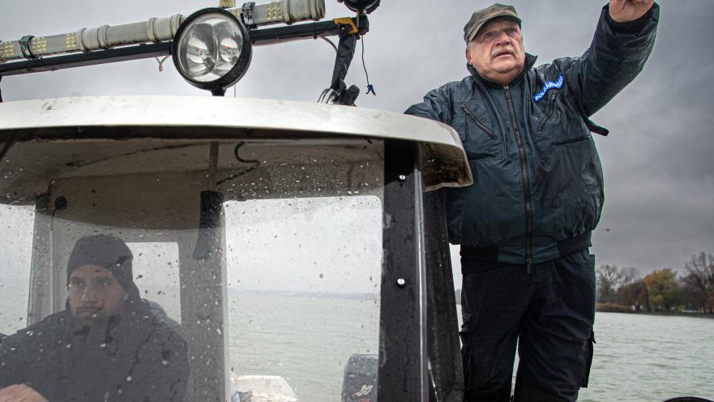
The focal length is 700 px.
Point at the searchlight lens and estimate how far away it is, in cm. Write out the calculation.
Location: (211, 49)
Endpoints: (208, 9), (215, 91)
Size in pixels = √((215 − 208)² + (91 − 9)²) = 82 px
Physical size ≈ 25.6 cm
Depth = focal length × physical size ÷ size in pixels = 700 × 25.6 ÷ 82 = 218.5 cm
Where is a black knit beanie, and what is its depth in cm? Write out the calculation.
Location: (104, 257)
Endpoints: (74, 245), (130, 267)
Size in pixels = √((130 − 74)² + (267 − 245)²) = 60 px
Physical size ≈ 17.2 cm
Depth = focal length × physical size ÷ size in pixels = 700 × 17.2 ÷ 60 = 200.7 cm
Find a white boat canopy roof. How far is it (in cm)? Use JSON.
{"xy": [166, 121], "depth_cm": 177.8}
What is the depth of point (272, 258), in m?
1.961
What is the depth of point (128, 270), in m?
1.918
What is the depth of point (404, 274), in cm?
191.7
